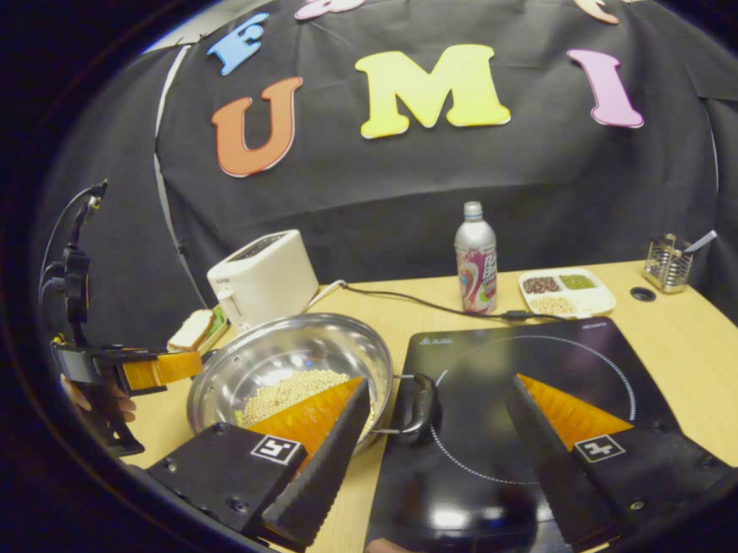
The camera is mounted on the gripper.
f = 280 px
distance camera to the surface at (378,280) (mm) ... 754
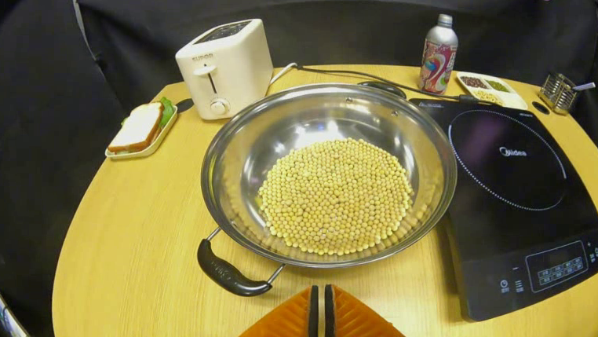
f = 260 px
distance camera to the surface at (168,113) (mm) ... 439
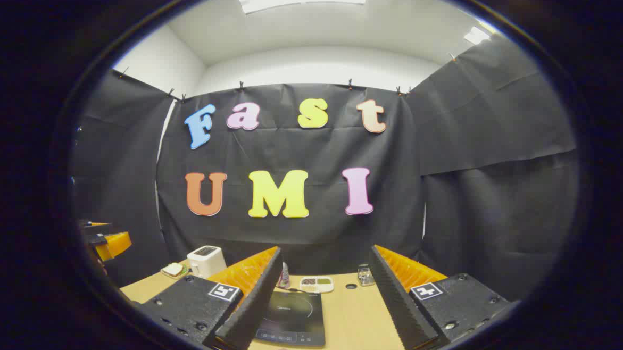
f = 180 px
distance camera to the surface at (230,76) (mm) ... 1150
